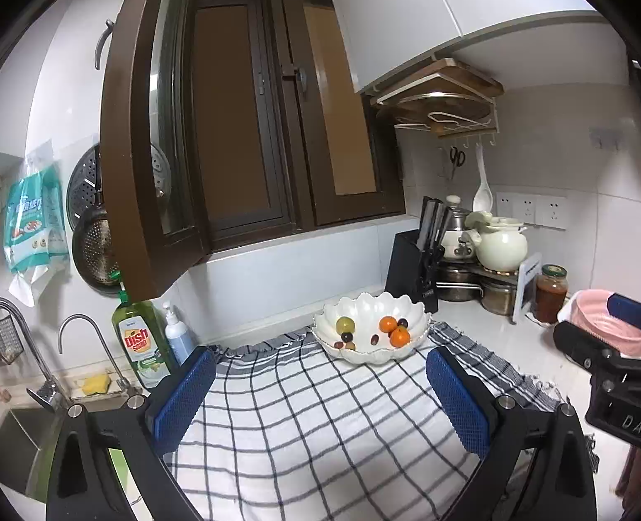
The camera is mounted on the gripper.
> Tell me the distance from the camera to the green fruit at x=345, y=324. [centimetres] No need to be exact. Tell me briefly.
It's roughly 61 cm from the lens.
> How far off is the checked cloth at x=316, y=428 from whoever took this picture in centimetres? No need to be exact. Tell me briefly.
Depth: 36 cm.
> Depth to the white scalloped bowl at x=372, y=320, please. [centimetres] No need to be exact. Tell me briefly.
67 cm.
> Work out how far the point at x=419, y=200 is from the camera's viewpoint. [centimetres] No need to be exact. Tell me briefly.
I'd estimate 82 cm.
